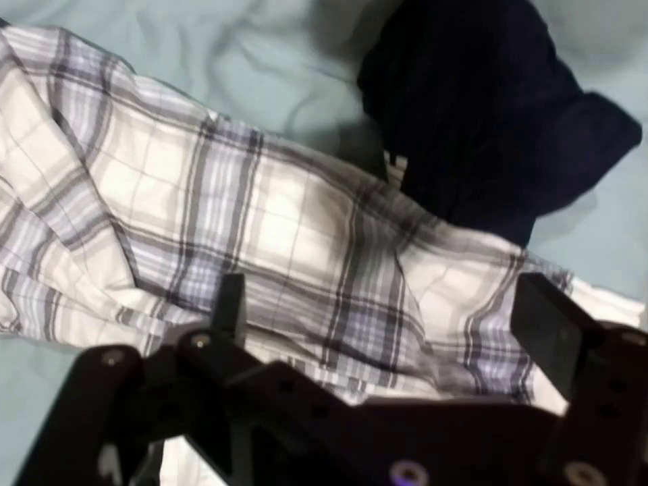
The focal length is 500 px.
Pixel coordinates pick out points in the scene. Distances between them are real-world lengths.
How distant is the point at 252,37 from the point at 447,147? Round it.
Roughly 0.20 m.
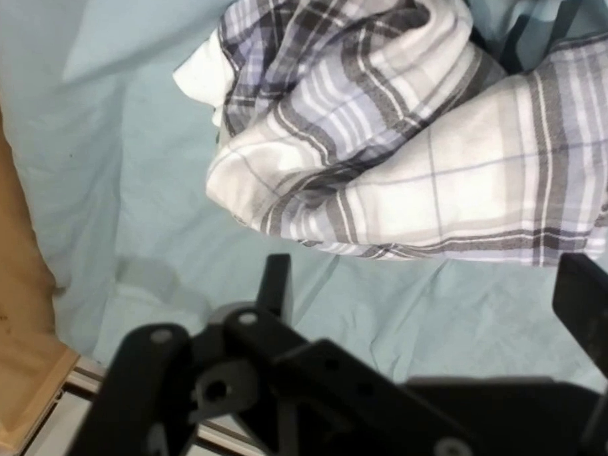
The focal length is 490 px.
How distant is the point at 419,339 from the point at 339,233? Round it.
Roughly 0.34 m.
